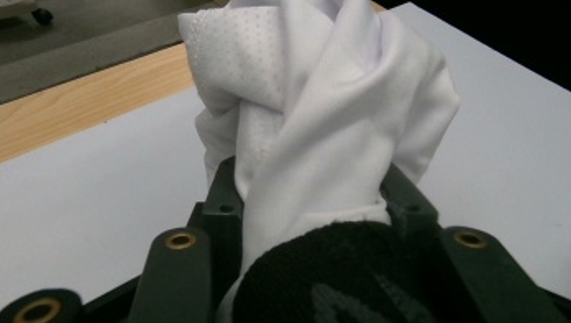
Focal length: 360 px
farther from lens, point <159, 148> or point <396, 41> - Point <159, 148>
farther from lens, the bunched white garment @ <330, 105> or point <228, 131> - Point <228, 131>
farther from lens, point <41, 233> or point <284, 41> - Point <41, 233>
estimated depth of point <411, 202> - 0.085 m
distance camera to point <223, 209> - 0.084 m
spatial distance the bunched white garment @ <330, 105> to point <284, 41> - 0.022 m
